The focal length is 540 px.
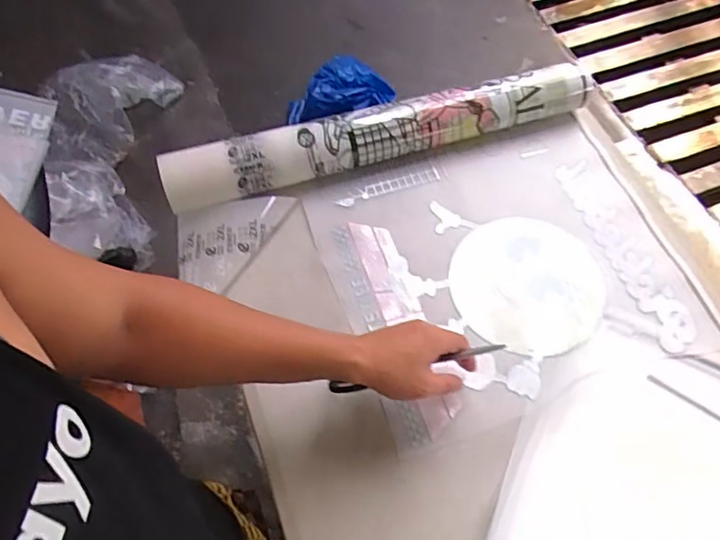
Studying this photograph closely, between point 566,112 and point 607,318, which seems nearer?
point 607,318

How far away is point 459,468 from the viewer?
580 mm

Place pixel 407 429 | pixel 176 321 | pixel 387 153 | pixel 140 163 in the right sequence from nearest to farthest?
pixel 176 321 < pixel 407 429 < pixel 387 153 < pixel 140 163

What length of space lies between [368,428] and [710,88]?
6.788ft

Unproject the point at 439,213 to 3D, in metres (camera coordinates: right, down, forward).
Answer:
(0.108, -0.076, 0.736)

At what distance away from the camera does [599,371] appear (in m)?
0.64

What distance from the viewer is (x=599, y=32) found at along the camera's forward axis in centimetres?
215.9

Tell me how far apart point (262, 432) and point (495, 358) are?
0.28m

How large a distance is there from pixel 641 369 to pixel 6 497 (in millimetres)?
631

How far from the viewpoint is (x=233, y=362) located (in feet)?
1.54

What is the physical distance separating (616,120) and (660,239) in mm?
1292

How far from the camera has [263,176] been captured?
27.86 inches

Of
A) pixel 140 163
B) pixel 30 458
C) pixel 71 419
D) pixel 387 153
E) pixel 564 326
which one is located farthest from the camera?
pixel 140 163

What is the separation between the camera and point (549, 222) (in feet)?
2.40

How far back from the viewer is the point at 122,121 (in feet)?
5.75

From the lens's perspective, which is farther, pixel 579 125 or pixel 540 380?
pixel 579 125

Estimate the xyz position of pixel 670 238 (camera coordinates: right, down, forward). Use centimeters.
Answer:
(43.3, -4.5, 75.7)

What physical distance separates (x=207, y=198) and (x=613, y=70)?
6.149 ft

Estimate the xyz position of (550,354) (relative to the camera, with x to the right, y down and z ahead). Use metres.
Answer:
(0.228, 0.101, 0.647)

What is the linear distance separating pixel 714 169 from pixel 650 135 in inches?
9.15

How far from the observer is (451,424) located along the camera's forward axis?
602mm

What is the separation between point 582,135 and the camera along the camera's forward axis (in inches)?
31.69

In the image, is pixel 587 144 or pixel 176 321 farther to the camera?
pixel 587 144
